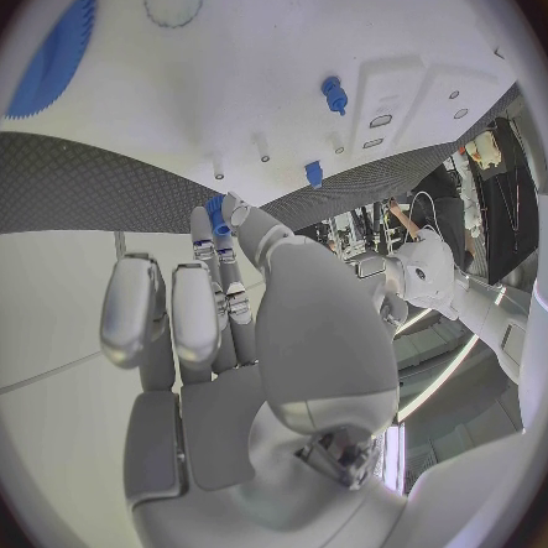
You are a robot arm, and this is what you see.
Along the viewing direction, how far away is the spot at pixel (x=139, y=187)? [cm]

Estimated at 12.5 cm.

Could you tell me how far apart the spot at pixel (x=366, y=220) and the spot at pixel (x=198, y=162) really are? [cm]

Roughly 81.7 cm in a straight line.

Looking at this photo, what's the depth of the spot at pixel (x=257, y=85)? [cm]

Its depth is about 7.8 cm.

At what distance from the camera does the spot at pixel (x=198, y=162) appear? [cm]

Somewhere near 13.1 cm.

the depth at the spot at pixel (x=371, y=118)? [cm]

Around 11.4 cm.

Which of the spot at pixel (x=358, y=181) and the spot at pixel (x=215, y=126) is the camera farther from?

The farther one is the spot at pixel (x=358, y=181).

